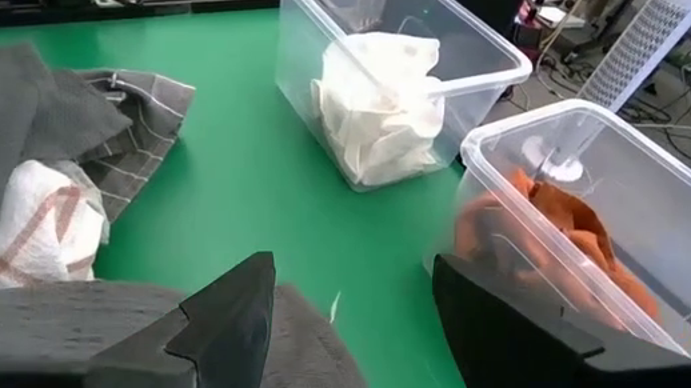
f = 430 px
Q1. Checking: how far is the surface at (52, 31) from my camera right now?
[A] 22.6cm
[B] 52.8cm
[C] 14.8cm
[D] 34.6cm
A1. [B] 52.8cm

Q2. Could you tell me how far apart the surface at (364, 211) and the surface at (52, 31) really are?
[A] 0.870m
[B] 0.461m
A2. [B] 0.461m

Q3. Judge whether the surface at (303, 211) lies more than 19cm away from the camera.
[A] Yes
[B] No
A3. [A] Yes

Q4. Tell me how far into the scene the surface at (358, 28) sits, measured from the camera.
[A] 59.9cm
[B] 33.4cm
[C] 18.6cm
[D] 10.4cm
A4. [A] 59.9cm

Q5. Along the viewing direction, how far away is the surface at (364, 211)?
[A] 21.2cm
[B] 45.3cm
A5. [B] 45.3cm

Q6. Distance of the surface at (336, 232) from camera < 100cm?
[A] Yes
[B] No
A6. [A] Yes

